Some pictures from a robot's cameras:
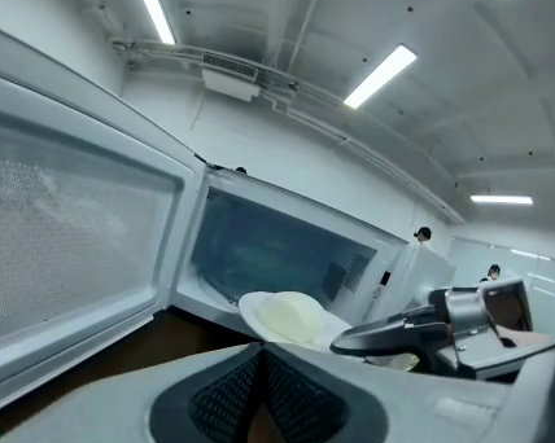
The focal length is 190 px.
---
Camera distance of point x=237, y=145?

134.9 inches

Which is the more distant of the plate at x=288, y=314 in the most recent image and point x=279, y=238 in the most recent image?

point x=279, y=238 in the most recent image

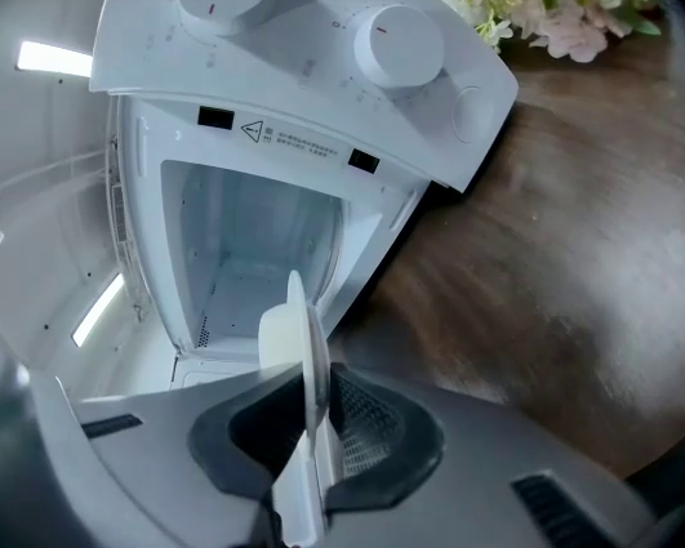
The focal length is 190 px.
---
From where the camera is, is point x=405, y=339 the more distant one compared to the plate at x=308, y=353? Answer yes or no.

yes

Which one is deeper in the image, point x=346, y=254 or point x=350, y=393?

point x=346, y=254

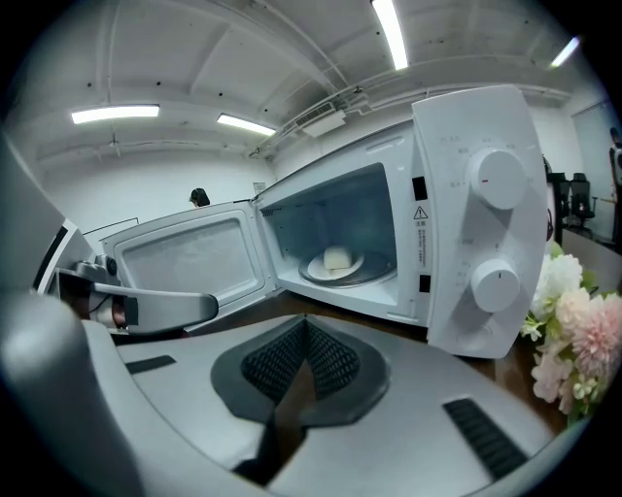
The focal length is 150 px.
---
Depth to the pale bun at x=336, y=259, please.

12.3 inches

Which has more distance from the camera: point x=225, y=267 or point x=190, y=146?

point x=190, y=146

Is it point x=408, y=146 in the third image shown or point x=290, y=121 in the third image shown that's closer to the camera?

point x=408, y=146 in the third image shown

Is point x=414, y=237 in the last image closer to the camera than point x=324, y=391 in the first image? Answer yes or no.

no

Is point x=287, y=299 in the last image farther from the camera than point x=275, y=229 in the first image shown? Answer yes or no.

no

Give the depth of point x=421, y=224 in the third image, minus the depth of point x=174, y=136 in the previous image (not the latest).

1.8 inches

